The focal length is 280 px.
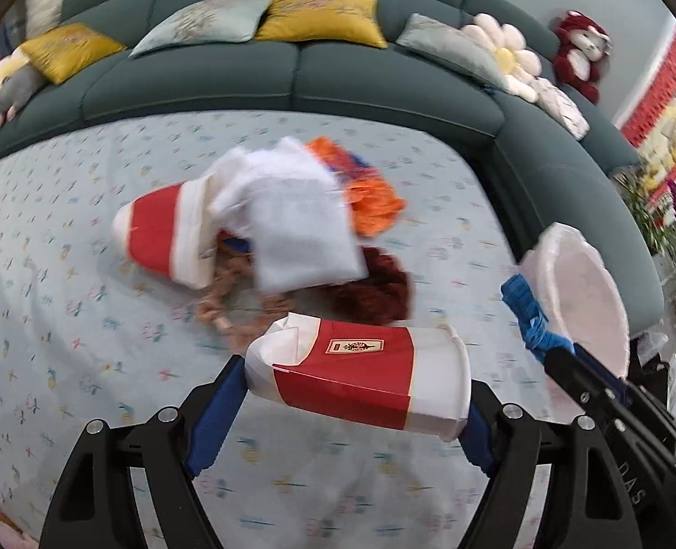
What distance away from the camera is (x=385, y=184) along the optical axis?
0.299 m

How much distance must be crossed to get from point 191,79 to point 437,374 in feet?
2.803

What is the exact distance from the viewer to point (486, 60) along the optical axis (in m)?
0.694

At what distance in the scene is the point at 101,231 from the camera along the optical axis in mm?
218

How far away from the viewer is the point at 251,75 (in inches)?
23.70

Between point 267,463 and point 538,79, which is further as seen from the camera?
point 538,79

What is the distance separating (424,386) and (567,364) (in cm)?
9.7

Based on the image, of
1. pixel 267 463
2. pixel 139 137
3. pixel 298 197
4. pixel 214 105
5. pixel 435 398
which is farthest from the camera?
pixel 214 105

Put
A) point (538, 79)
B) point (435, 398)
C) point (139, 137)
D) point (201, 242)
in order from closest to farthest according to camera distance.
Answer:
point (435, 398) < point (201, 242) < point (139, 137) < point (538, 79)

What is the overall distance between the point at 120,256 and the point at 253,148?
197mm

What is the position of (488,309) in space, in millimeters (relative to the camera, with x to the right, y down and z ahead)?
(151, 35, 257)

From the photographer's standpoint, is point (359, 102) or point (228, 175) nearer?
point (228, 175)

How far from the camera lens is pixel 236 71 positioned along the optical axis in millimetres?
588

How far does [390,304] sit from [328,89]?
2.264 ft

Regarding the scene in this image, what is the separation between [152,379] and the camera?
169 mm

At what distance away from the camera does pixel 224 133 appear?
0.322 metres

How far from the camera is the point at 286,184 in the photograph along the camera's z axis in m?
0.214

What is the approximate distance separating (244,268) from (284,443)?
0.444 feet

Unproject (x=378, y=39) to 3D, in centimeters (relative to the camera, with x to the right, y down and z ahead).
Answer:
(13.5, -77.8, 69.6)

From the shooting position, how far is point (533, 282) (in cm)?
26.8

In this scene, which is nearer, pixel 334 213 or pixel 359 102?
pixel 334 213

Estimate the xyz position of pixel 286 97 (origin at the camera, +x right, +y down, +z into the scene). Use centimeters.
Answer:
(-14.2, -48.6, 66.4)

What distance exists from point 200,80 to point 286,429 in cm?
82.0
